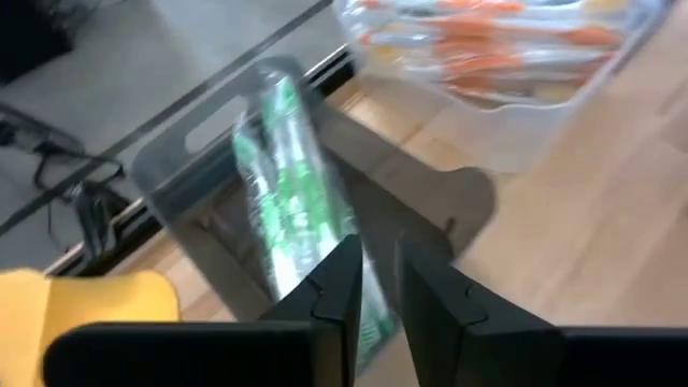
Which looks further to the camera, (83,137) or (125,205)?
(83,137)

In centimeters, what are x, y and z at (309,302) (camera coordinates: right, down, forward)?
(-0.7, 2.0, 6.6)

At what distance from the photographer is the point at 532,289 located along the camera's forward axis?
0.22 meters

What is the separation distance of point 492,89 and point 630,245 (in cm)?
15.0

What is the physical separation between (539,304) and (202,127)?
25.5cm

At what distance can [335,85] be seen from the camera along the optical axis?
13.12 inches

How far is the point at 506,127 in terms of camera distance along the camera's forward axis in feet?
0.73

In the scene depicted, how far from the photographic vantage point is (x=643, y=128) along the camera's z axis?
0.27 meters

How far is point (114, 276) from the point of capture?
0.27 m

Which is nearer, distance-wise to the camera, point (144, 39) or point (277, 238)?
point (277, 238)

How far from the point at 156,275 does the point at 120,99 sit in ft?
5.75

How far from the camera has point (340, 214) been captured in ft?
0.72

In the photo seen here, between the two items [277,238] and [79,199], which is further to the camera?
[79,199]

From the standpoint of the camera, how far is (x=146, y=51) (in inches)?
71.77

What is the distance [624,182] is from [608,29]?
4.15 inches

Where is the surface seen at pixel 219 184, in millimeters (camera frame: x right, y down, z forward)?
(-107, -10, 293)

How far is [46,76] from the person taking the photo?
6.015 feet

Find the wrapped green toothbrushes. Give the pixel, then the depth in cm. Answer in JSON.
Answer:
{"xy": [296, 184], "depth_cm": 22.4}
